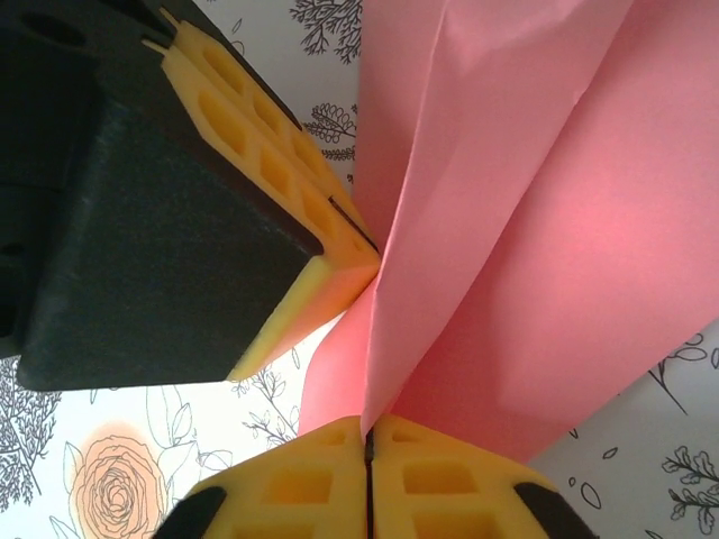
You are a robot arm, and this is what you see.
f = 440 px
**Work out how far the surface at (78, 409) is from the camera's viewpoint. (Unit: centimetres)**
About 14 cm

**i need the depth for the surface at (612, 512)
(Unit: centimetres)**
About 9 cm

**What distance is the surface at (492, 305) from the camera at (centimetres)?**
About 10 cm

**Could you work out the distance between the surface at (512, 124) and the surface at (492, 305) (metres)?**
About 0.04 m

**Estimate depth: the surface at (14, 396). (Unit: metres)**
About 0.15 m

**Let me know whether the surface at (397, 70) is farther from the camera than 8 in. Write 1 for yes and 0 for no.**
0

